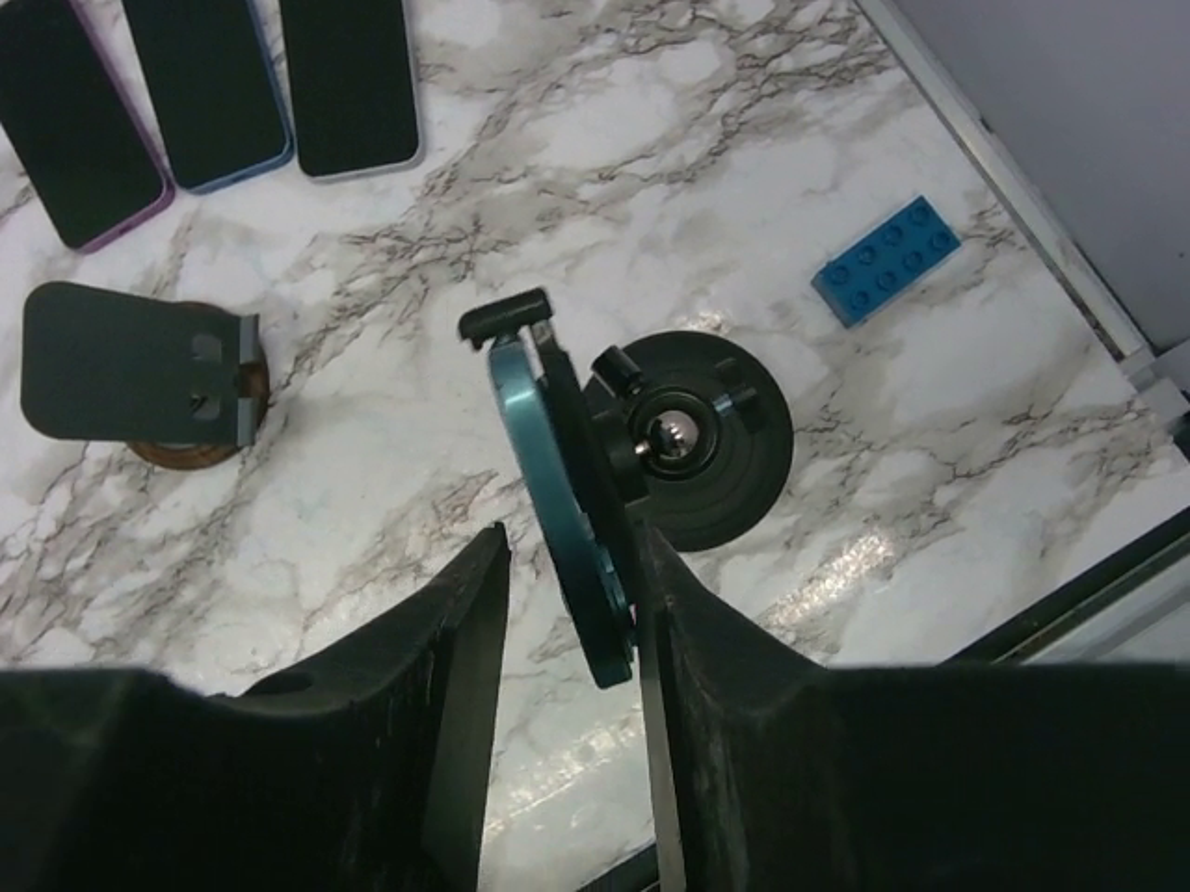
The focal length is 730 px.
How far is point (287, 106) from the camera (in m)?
0.403
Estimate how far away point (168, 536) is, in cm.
40.4
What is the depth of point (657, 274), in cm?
38.4
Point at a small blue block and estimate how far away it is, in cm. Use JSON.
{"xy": [912, 242], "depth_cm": 35.3}
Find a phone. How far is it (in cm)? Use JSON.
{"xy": [199, 47], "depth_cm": 40.2}
